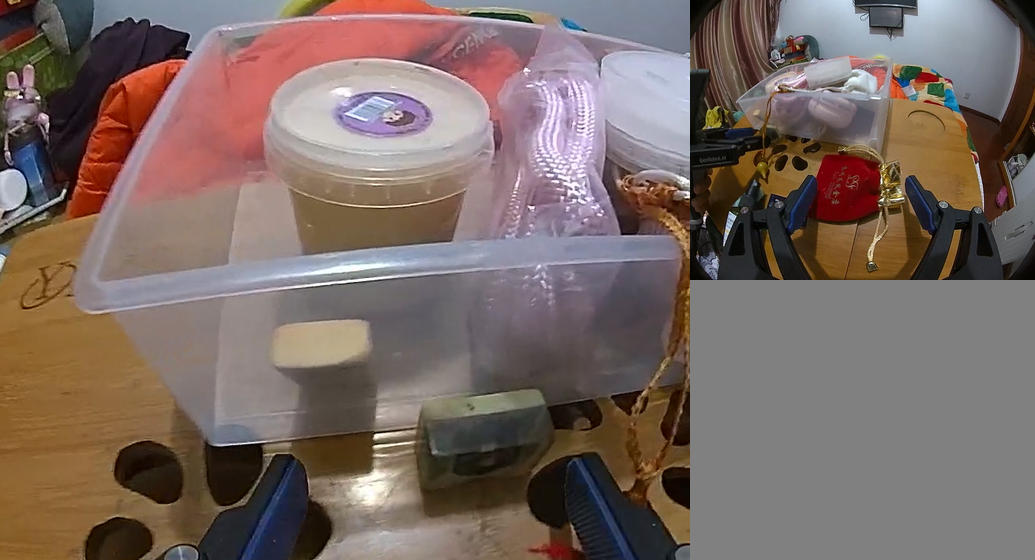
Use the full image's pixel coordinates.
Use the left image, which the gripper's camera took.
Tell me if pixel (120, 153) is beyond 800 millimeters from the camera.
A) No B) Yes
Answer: A
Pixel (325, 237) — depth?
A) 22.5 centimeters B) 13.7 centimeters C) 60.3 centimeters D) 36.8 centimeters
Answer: B
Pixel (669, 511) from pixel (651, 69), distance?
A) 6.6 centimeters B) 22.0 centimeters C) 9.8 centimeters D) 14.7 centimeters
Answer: D
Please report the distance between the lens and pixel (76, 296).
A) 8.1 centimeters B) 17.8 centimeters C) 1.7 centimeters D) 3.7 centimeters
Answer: A
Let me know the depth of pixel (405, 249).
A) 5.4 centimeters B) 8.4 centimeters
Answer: B
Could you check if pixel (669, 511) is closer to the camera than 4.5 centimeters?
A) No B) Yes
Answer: A
